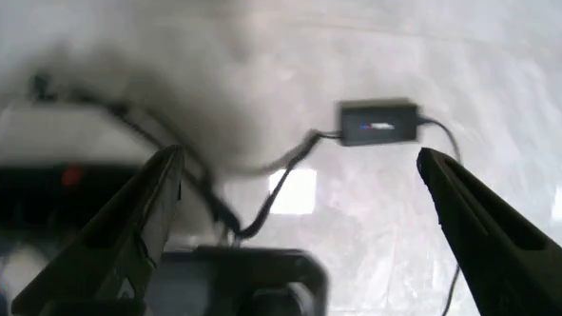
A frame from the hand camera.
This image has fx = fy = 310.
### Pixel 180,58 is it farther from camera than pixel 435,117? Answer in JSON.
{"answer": false}

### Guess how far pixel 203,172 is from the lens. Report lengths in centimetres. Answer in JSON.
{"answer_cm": 78.3}

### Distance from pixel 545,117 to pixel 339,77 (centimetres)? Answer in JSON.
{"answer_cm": 59.5}

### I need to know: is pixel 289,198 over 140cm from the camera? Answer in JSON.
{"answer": false}

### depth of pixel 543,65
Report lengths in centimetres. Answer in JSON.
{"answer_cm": 84.1}

